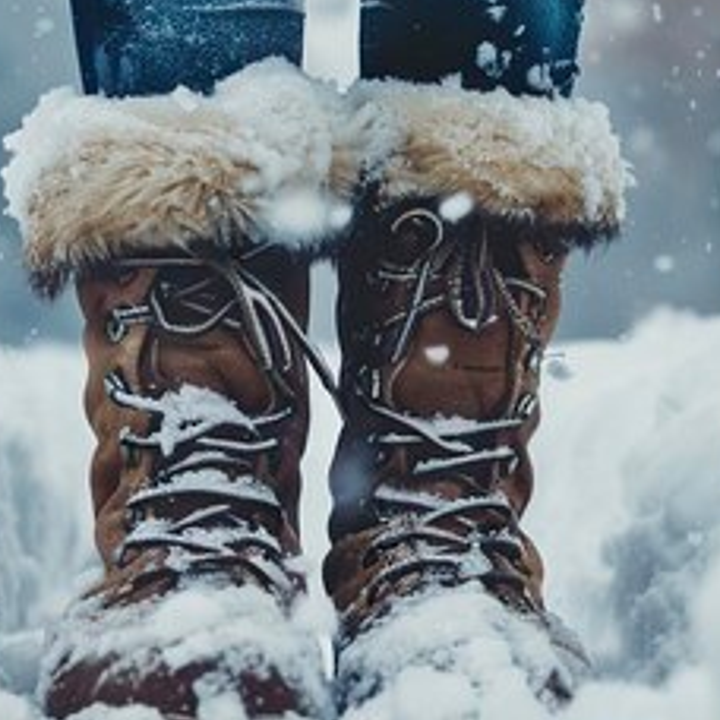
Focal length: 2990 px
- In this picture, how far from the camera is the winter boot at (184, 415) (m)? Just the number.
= 1.28
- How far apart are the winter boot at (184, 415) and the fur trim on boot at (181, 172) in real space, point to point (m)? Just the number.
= 0.10
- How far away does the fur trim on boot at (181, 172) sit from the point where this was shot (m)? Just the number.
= 1.27
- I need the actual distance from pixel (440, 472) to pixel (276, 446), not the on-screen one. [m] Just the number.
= 0.07
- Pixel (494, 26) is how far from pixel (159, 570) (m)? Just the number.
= 0.29
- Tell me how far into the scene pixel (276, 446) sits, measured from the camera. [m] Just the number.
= 1.31
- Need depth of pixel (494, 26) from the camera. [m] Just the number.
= 1.34
